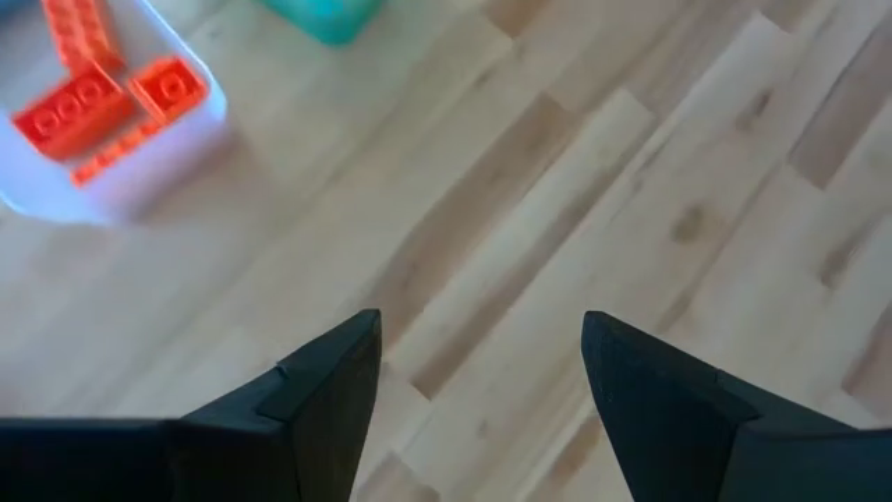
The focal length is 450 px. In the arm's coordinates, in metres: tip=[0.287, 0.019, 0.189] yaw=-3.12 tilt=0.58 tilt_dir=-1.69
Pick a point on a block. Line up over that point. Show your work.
Block: pixel (78, 113)
Where the gripper would land: (438, 350)
Offset right in the picture ≈ -0.230 m
Offset up in the picture ≈ 0.146 m
Picture right, in the arm's axes = (cos(yaw), sin(yaw)) = (cos(-3.12), sin(-3.12)) = (-1.000, -0.022)
Picture up, in the arm's axes = (-sin(yaw), cos(yaw)) = (0.022, -1.000)
Move = offset right * picture right + offset up * picture up = -0.230 * (-1.000, -0.022) + 0.146 * (0.022, -1.000) = (0.233, -0.141) m
Target = tip + move = (0.287, 0.019) + (0.233, -0.141) = (0.520, -0.122) m
Length of the move = sqrt(0.233^2 + (-0.141)^2) = 0.272 m
Lined up already (within 0.02 m)? 0.272 >= 0.02, so no
